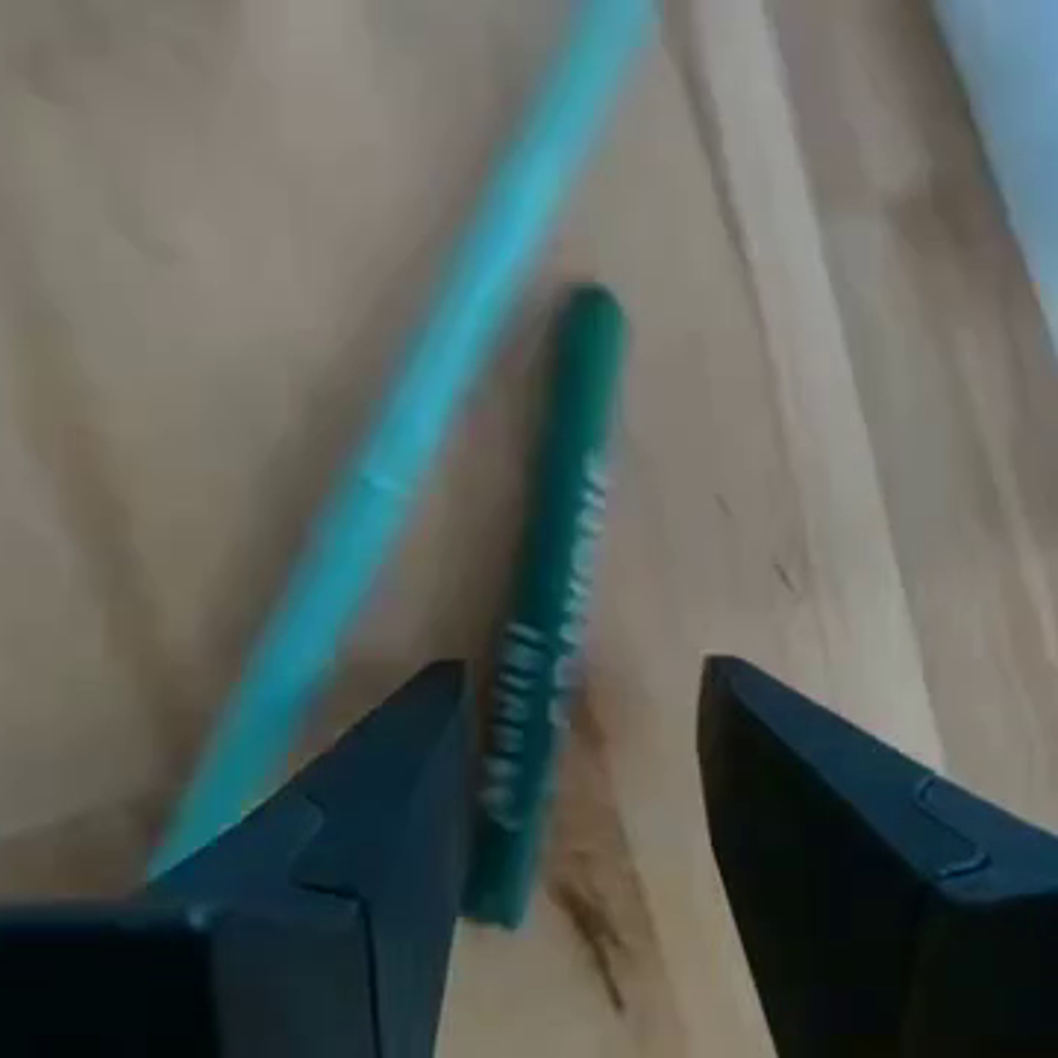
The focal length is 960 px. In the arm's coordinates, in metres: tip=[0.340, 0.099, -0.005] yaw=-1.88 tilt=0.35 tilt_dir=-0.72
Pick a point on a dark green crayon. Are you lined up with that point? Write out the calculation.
Dark green crayon: at (545, 589)
Spot straight below the gripper: (580, 688)
Offset right in the picture: about -0.005 m
Offset up in the picture: about 0.012 m
Picture right, in the arm's axes = (cos(yaw), sin(yaw)) = (cos(-1.88), sin(-1.88)) = (-0.304, -0.953)
Picture up, in the arm's axes = (-sin(yaw), cos(yaw)) = (0.953, -0.304)
Move = offset right * picture right + offset up * picture up = -0.005 * (-0.304, -0.953) + 0.012 * (0.953, -0.304) = (0.013, 0.001) m
Target = tip + move = (0.340, 0.099) + (0.013, 0.001) = (0.353, 0.100) m
Length of the move = sqrt(0.013^2 + 0.001^2) = 0.013 m
Lined up (within 0.02 m)? 0.013 < 0.02, so yes
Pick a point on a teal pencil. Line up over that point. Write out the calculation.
Teal pencil: at (389, 442)
Spot straight below the gripper: (580, 688)
Offset right in the picture: about -0.023 m
Offset up in the picture: about 0.028 m
Picture right, in the arm's axes = (cos(yaw), sin(yaw)) = (cos(-1.88), sin(-1.88)) = (-0.304, -0.953)
Picture up, in the arm's axes = (-sin(yaw), cos(yaw)) = (0.953, -0.304)
Move = offset right * picture right + offset up * picture up = -0.023 * (-0.304, -0.953) + 0.028 * (0.953, -0.304) = (0.034, 0.013) m
Target = tip + move = (0.340, 0.099) + (0.034, 0.013) = (0.374, 0.112) m
Length of the move = sqrt(0.034^2 + 0.013^2) = 0.036 m
Lined up to begin with (within 0.02 m)? 0.036 >= 0.02, so no
